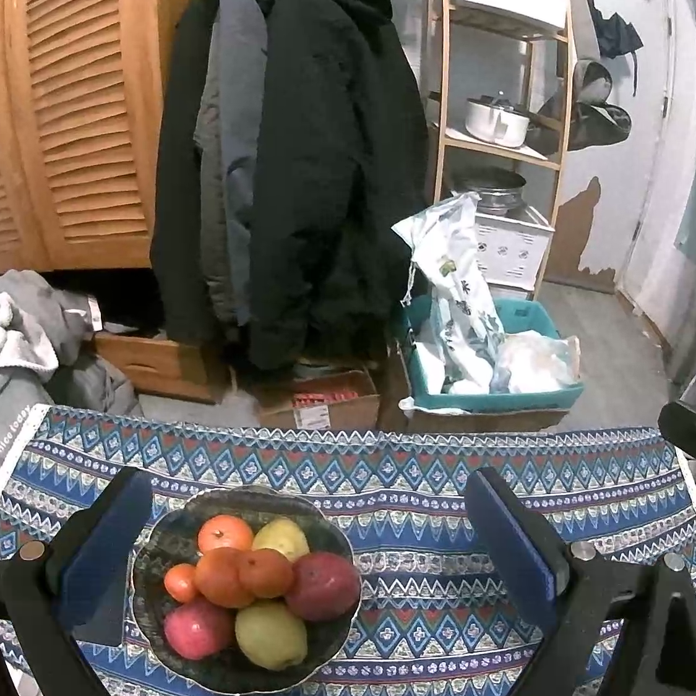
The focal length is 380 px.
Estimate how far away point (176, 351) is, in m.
0.893
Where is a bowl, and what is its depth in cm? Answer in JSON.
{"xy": [224, 672], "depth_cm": 28.4}
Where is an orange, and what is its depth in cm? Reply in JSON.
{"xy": [224, 530], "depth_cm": 37.8}
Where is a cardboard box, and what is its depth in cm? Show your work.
Location: (358, 412)
Opposite edges: (258, 403), (379, 399)
Size in the image = √((379 − 258)² + (403 − 399)²) = 121 px
Actual size ≈ 29.1 cm
Depth = focal length × actual size / size in the image = 380 × 29.1 / 121 = 91.4 cm
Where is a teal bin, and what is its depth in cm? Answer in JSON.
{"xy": [519, 315], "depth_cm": 77.6}
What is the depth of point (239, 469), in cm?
47.8
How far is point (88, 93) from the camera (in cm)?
48.7
